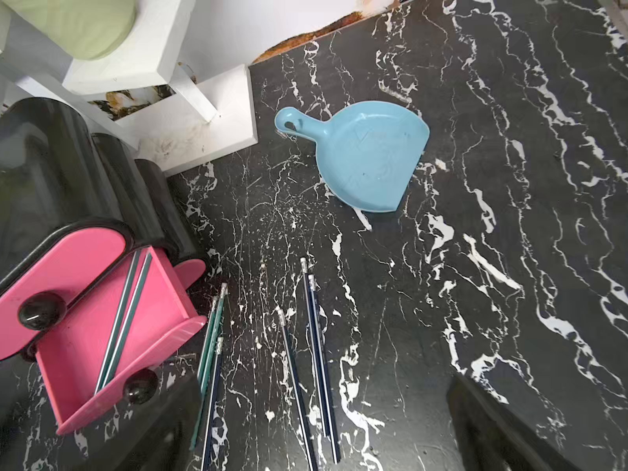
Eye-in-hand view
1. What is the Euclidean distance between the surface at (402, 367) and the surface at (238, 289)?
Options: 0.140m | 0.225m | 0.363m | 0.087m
0.225m
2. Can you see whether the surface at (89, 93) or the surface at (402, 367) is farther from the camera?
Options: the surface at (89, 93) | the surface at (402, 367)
the surface at (89, 93)
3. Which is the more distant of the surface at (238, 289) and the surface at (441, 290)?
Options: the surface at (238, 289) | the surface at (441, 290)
the surface at (238, 289)
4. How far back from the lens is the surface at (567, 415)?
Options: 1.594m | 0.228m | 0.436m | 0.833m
0.228m
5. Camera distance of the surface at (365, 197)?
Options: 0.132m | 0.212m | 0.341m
0.341m
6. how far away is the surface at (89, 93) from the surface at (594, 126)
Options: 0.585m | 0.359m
0.585m
